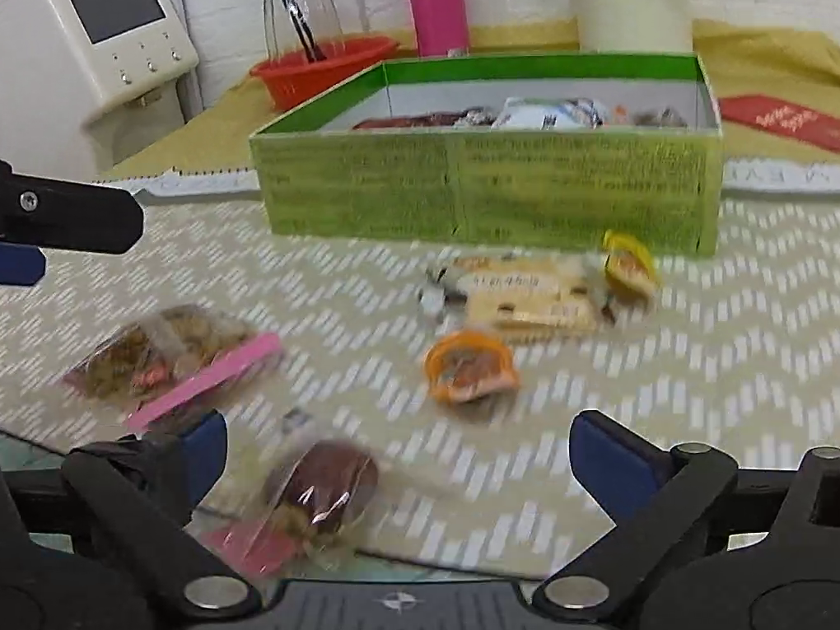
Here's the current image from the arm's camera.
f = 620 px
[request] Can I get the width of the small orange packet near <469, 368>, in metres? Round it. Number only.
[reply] 0.04
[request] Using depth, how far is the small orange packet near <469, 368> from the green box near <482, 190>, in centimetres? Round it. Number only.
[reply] 12
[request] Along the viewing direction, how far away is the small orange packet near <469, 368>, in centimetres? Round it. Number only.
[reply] 24
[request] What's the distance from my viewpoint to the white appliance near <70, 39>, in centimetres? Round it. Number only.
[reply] 67
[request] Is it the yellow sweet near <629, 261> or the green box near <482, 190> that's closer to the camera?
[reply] yellow sweet
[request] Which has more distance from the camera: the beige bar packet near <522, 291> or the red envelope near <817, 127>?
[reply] red envelope
